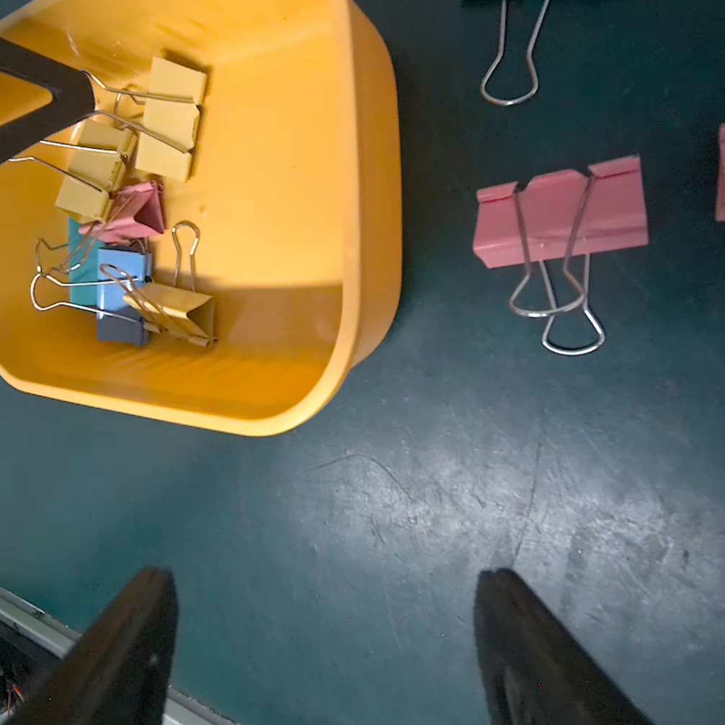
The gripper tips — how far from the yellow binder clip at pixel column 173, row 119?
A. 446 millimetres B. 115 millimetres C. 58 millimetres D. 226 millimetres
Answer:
D
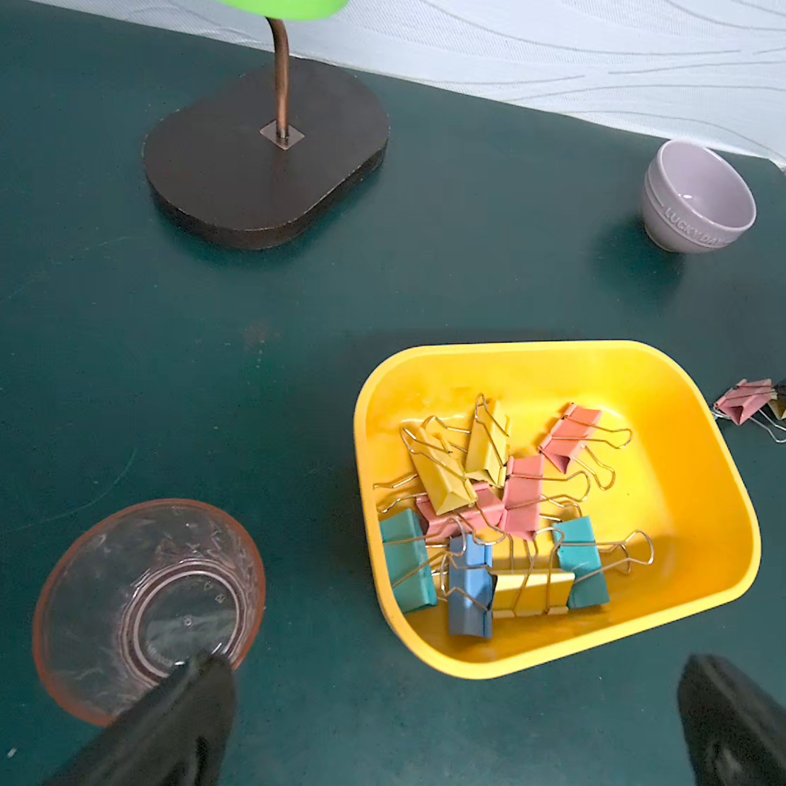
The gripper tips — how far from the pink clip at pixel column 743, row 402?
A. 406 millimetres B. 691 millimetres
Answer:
A
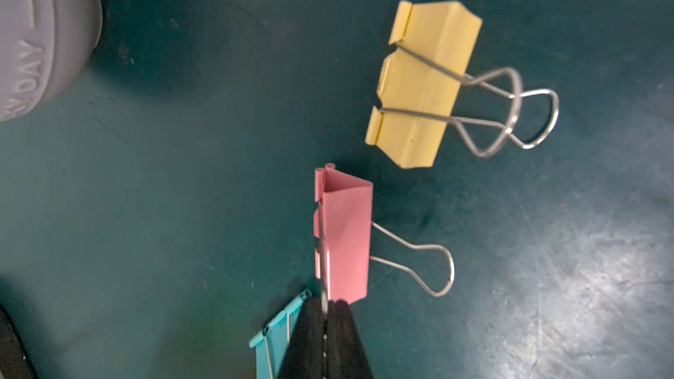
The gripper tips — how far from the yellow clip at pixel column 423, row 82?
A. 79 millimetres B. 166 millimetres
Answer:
A
